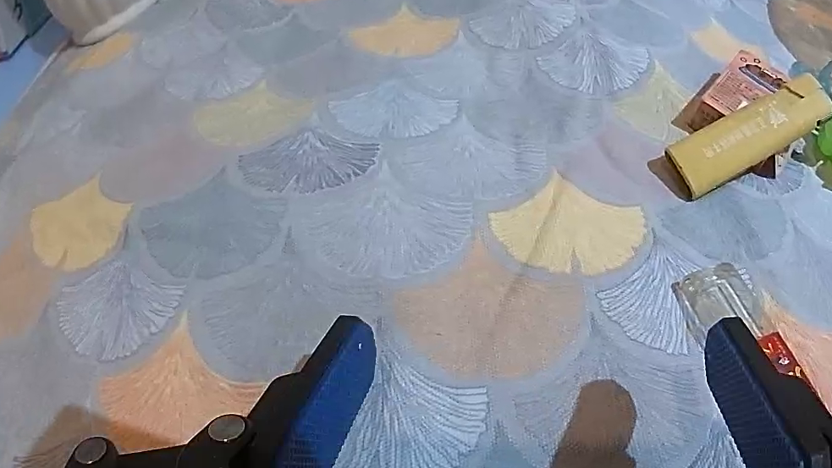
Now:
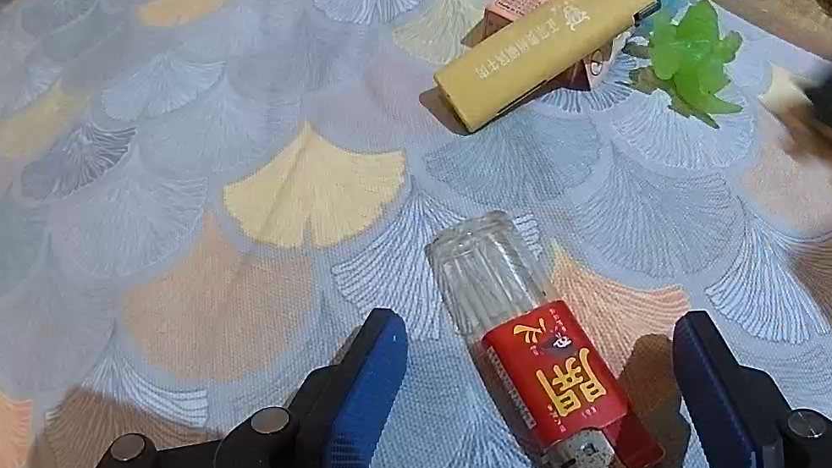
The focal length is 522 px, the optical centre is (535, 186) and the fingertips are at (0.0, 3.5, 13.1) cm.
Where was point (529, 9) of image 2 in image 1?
[735, 105]
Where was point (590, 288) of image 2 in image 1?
[791, 326]
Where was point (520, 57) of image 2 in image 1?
[737, 145]
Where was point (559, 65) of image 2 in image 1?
[762, 155]
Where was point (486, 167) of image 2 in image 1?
[708, 229]
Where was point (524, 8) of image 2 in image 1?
[730, 104]
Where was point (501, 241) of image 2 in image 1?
[730, 286]
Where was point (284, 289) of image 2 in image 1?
[558, 307]
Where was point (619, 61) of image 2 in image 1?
[793, 157]
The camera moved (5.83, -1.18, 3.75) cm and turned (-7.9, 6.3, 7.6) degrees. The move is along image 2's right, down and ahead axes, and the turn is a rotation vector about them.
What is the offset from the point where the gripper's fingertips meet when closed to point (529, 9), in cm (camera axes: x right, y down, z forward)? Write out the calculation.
Same point in image 1: (735, 105)
Lens distortion: too large to triangulate
Estimated depth: about 17.8 cm
Right of the camera: about -0.2 cm
Down from the camera: about -6.3 cm
Offset = (right, down, depth) - fingertips = (-0.2, -6.3, 17.8) - (0.0, 3.5, 13.1) = (-0.2, -9.8, 4.7) cm
Would the fingertips close on that exact spot? no
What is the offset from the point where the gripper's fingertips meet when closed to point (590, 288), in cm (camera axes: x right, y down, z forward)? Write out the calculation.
Same point in image 1: (791, 326)
Lens distortion: too large to triangulate
Estimated depth: about 13.4 cm
Right of the camera = (x - centre x) * depth / focal length = (590 - 535) * 13.4 / 522 = 1.4 cm
Down from the camera = (y - centre y) * depth / focal length = (288 - 186) * 13.4 / 522 = 2.6 cm
Offset = (right, down, depth) - fingertips = (1.4, 2.6, 13.4) - (0.0, 3.5, 13.1) = (1.4, -0.9, 0.3) cm
Would the fingertips close on that exact spot? maybe
